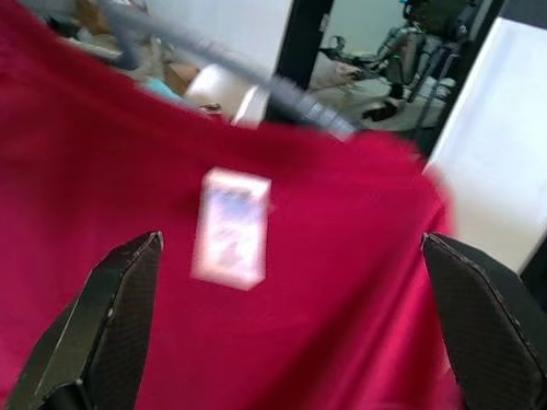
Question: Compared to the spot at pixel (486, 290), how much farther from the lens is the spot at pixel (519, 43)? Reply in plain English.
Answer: It's 81.7 cm farther away.

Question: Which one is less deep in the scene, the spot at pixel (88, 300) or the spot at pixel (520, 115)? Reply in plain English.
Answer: The spot at pixel (88, 300), it seems.

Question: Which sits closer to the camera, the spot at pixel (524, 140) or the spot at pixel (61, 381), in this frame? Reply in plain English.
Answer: Should be the spot at pixel (61, 381).

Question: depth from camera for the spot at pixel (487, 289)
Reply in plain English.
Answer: 8.5 cm.

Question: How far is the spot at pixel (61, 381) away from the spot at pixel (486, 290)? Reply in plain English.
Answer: It comes to 7.5 cm.

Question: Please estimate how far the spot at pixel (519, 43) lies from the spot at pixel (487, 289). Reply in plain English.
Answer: Somewhere around 100.1 cm.

